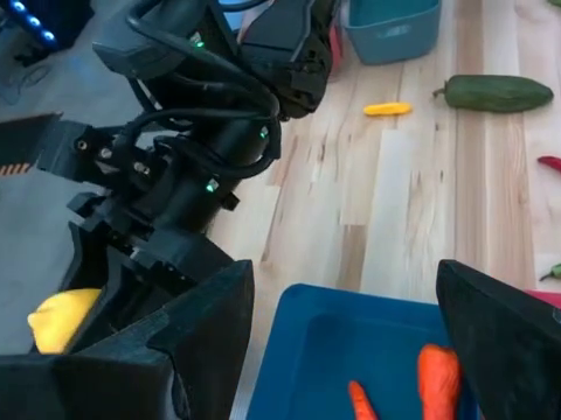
> Estimate how far from the lens the lemon at (63, 317) is. Give it in mm. Just the number.
235
> Distance of the spot at pixel (298, 296) relative to the lemon at (63, 317), in mm? Just the number.
212
> Verify: the spot at pixel (347, 78) has smaller depth from the camera than the spot at pixel (298, 296). Reply YES or NO.
NO
> Is it the case that the spot at pixel (101, 307) lies farther from the camera than the spot at pixel (21, 200)? Reply YES or NO.
NO
> Checking: how far is the spot at pixel (40, 102) from my camera right now, in mm? Just the number.
2906
> Which is at less depth: the spot at pixel (99, 275) or the spot at pixel (227, 377)?
spot at pixel (227, 377)
